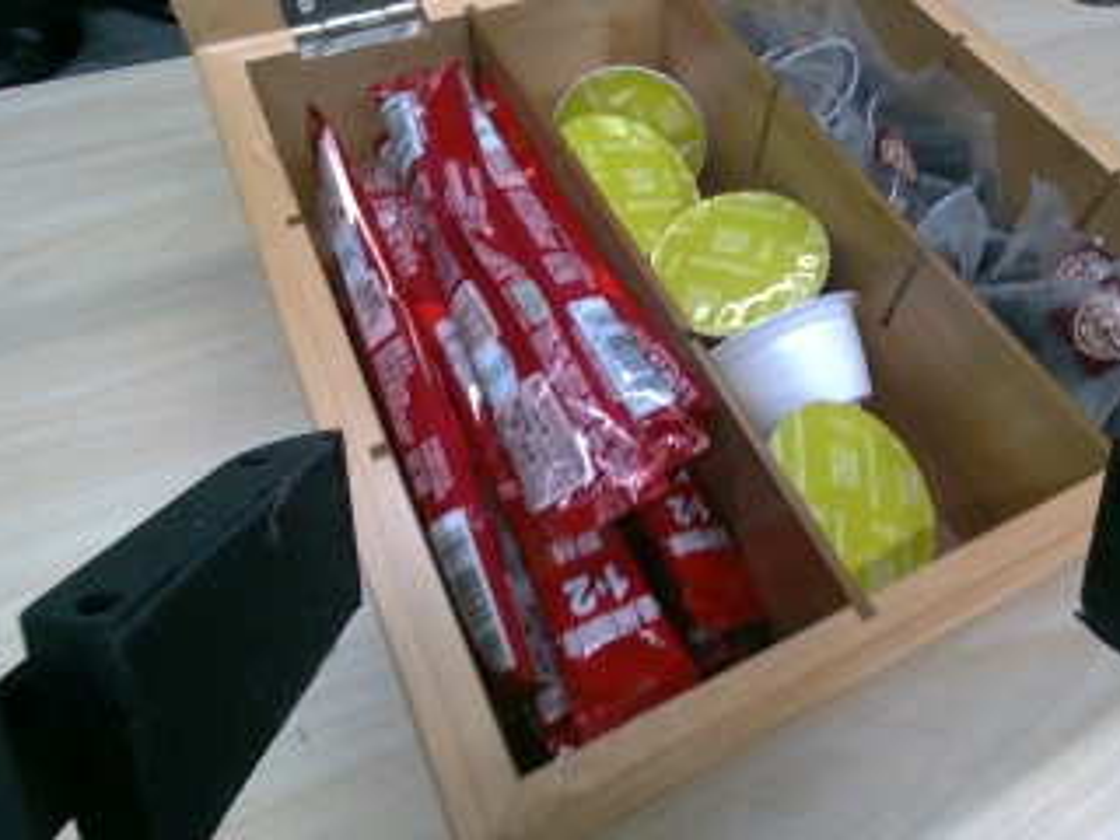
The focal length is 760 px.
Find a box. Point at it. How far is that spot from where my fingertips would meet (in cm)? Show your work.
Where the fingertips would meet: pixel (716, 470), depth ≈ 11.4 cm
Box: pixel (1009, 446), depth ≈ 18.7 cm
Forward = object depth − fingertip depth = 18.7 − 11.4 = 7.3 cm
Right of the fingertips ≈ 7.9 cm
Down from the fingertips ≈ -0.1 cm
Distance = √(forward² + right² + down²) = √(7.3² + 7.9² + (-0.1)²) = 10.8 cm
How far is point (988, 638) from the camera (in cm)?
21.4
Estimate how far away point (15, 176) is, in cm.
28.5
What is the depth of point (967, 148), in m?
0.237
